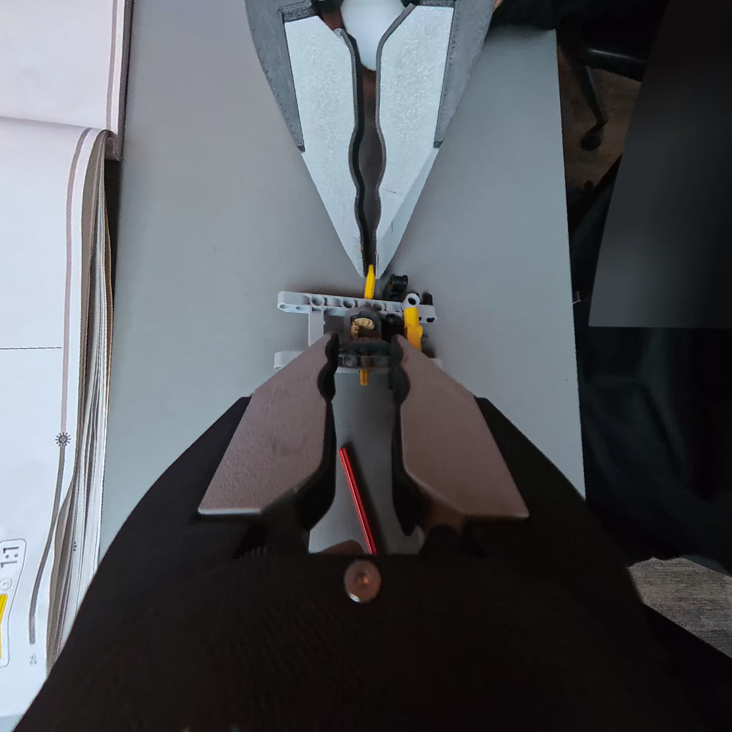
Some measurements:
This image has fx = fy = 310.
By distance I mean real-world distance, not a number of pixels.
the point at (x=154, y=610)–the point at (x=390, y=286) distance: 6.0 inches
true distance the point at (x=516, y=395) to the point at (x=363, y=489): 4.1 inches
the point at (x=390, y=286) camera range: 6.6 inches
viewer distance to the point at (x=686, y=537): 8.8 inches
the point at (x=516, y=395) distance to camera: 7.2 inches
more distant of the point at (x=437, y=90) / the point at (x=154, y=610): The point at (x=437, y=90)
